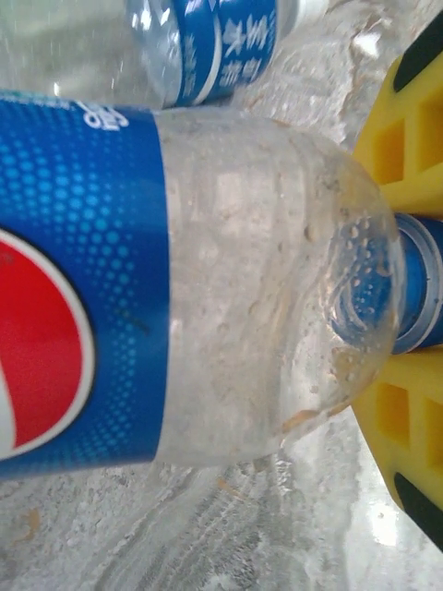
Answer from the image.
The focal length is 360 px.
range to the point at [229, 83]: 16.6 centimetres
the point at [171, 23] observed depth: 13.6 centimetres
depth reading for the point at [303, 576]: 12.9 centimetres
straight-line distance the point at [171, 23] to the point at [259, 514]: 18.8 centimetres
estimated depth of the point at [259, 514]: 13.4 centimetres
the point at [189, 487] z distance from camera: 13.3 centimetres
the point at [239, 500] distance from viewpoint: 13.4 centimetres
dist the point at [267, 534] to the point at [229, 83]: 18.9 centimetres
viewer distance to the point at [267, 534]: 13.2 centimetres
